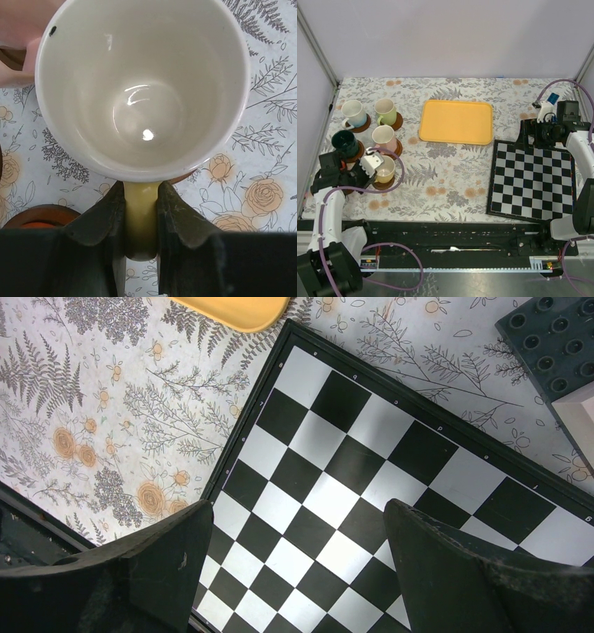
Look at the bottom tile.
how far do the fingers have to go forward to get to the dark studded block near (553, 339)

10cm

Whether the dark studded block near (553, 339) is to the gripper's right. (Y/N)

Y

